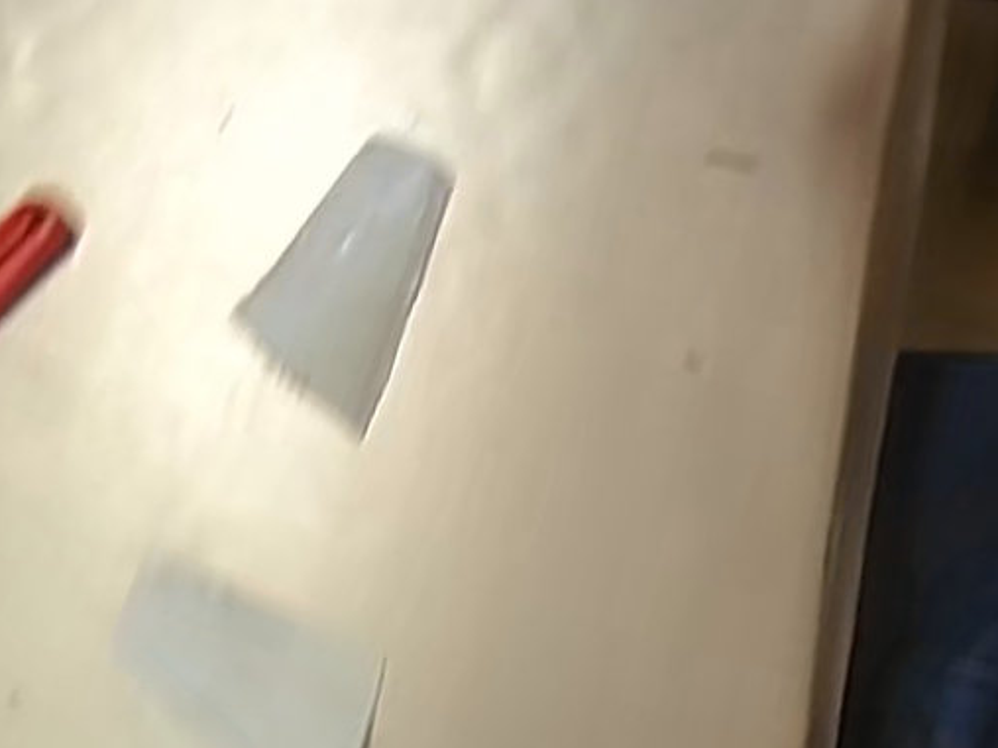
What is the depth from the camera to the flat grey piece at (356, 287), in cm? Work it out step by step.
Opposite edges: (453, 175), (290, 384)
Actual size parallel to the image plane ≈ 8.5 cm
Apparent size = √((453 − 290)² + (384 − 175)²) = 265 px
Focal length ≈ 1260 px
Depth = focal length × actual size / apparent size = 1260 × 8.5 / 265 = 40.4 cm
